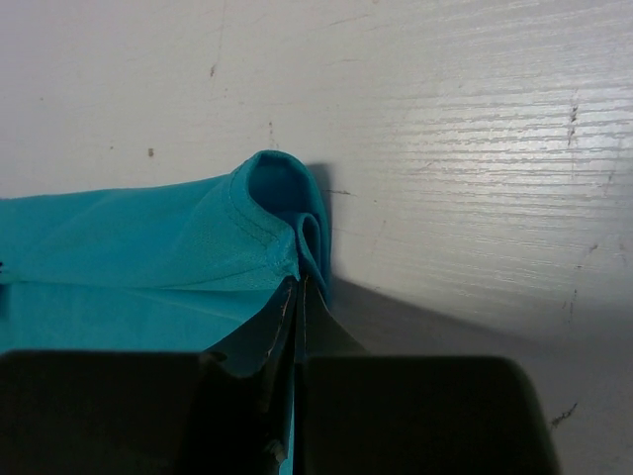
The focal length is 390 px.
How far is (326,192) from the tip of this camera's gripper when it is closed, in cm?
3.8

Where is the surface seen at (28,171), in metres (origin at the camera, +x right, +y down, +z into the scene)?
(-0.305, -0.076, 0.404)

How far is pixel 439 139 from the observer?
11.9 centimetres

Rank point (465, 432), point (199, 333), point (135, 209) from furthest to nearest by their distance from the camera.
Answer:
point (135, 209) → point (199, 333) → point (465, 432)

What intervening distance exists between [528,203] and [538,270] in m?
0.019

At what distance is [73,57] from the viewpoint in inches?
11.73

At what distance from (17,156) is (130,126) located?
0.279m

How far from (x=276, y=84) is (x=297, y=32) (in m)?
0.022

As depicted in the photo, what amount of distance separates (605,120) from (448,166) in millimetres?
40

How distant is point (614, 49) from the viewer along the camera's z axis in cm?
9.1

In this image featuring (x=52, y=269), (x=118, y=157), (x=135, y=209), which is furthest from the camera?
(x=52, y=269)

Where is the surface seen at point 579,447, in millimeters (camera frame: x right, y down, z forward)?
(70, 55, 102)

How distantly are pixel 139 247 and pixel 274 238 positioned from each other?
0.374 ft

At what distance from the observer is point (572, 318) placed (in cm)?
10.1

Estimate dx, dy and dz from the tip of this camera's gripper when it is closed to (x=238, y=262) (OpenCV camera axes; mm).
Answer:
(-27, -8, 17)

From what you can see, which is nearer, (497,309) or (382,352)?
(497,309)

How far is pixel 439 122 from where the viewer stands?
11.9cm

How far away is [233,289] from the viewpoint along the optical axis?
0.589ft

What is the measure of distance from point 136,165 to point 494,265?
22.2 cm

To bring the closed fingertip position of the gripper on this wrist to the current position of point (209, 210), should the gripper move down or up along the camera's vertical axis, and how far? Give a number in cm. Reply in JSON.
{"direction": "up", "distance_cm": 3.1}

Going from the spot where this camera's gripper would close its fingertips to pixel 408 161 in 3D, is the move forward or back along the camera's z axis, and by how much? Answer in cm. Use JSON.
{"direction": "back", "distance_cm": 2.3}

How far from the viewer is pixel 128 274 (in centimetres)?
23.6

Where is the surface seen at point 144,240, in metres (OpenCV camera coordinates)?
(-0.098, -0.001, 0.221)

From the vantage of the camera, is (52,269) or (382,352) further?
(52,269)

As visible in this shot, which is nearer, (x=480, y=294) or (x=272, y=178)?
(x=480, y=294)

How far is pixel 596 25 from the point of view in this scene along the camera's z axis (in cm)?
9.2

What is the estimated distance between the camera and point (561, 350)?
4.06 inches
